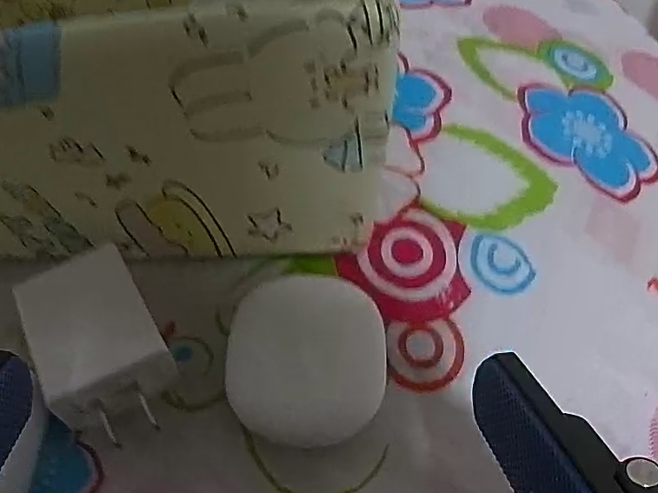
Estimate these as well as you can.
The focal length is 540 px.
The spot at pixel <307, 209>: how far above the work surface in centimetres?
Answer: It's 3.2 centimetres up.
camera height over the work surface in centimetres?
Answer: The camera is at 15.9 centimetres.
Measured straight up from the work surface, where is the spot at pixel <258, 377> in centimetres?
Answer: It's 1.6 centimetres up.
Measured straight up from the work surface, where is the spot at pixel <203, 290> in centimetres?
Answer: Its height is 0.0 centimetres.
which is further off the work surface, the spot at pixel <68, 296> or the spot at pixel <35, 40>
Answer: The spot at pixel <35, 40> is higher.
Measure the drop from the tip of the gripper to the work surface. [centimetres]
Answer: I'd estimate 3.8 centimetres.
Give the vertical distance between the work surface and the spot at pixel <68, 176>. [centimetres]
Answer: Its height is 5.3 centimetres.
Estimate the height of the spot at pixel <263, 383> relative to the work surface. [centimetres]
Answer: It's 1.6 centimetres up.
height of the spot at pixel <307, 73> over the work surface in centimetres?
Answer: Its height is 8.3 centimetres.
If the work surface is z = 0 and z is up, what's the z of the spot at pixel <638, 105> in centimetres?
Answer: It's 0.0 centimetres up.
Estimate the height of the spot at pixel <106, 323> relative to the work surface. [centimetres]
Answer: It's 2.3 centimetres up.
